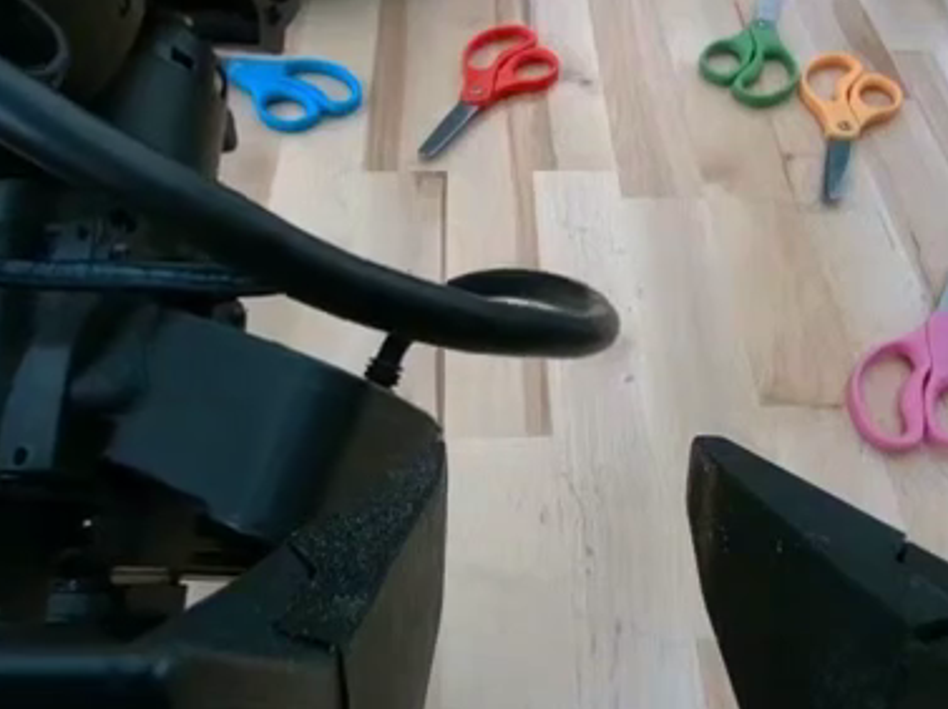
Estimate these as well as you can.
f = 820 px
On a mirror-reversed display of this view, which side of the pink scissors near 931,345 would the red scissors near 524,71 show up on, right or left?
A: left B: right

B

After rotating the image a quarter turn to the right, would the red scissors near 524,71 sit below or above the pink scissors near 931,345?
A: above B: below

A

